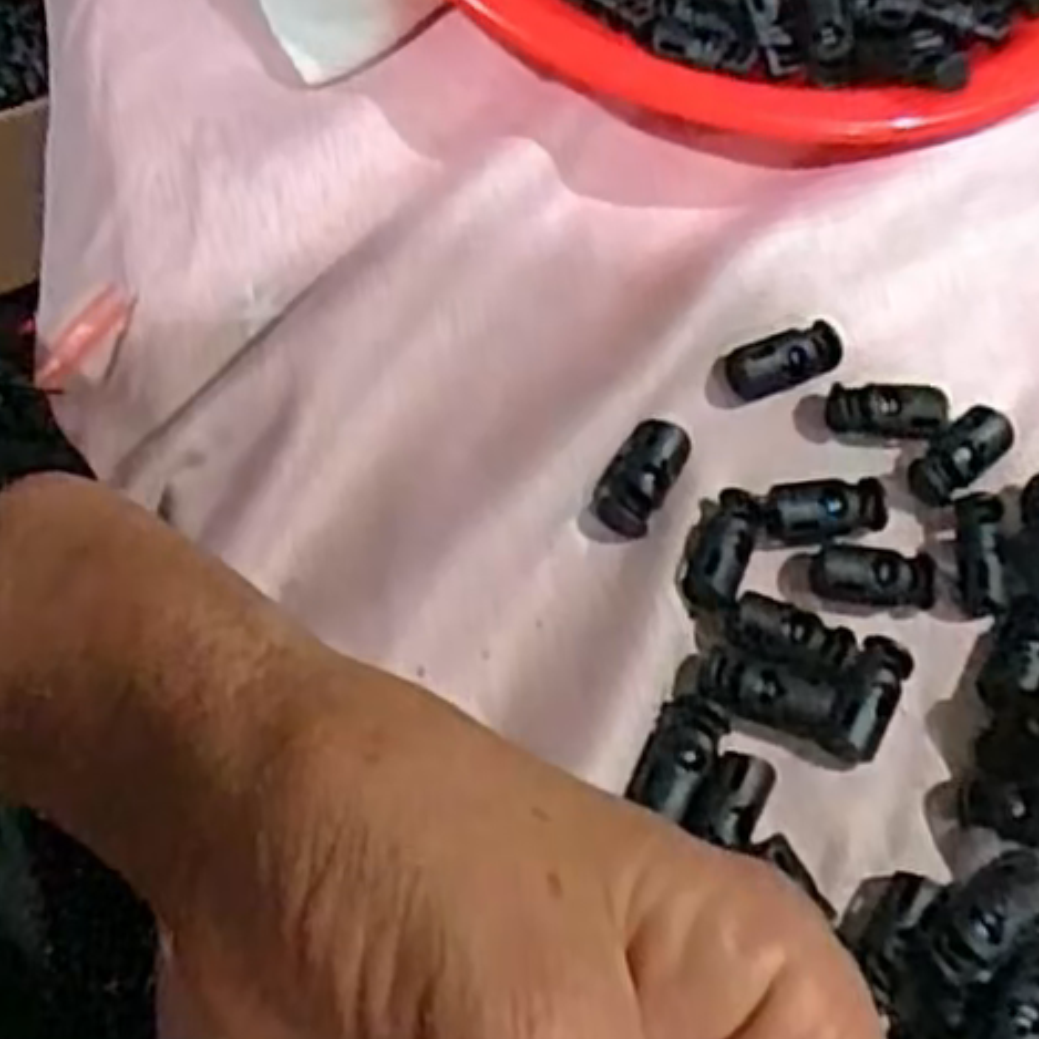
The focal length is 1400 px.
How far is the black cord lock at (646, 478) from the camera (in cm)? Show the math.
Opposite edges: (671, 422), (608, 532)
True size ~ 2.9 cm
Size in the image = sqrt((671 - 608)**2 + (532 - 422)**2) = 127 px
Distance = focal length * true size / size in the image = 1400 * 2.9 / 127 = 32.0 cm
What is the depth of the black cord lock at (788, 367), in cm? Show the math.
Opposite edges: (722, 383), (841, 339)
True size ~ 3.1 cm
Size in the image = sqrt((841 - 722)**2 + (383 - 339)**2) = 127 px
Distance = focal length * true size / size in the image = 1400 * 3.1 / 127 = 34.2 cm
